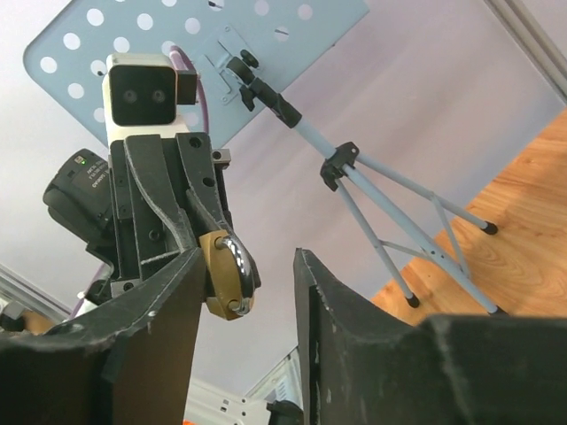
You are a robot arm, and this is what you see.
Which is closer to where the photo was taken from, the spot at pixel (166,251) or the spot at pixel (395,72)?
That would be the spot at pixel (166,251).
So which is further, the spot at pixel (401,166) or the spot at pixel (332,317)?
That would be the spot at pixel (401,166).
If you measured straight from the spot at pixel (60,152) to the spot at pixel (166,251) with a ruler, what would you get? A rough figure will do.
I get 60cm.
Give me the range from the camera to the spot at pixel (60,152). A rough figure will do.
The depth is 69cm.
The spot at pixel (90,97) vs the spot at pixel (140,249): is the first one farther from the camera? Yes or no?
yes
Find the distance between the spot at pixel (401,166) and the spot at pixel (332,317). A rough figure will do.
That's roughly 75cm.
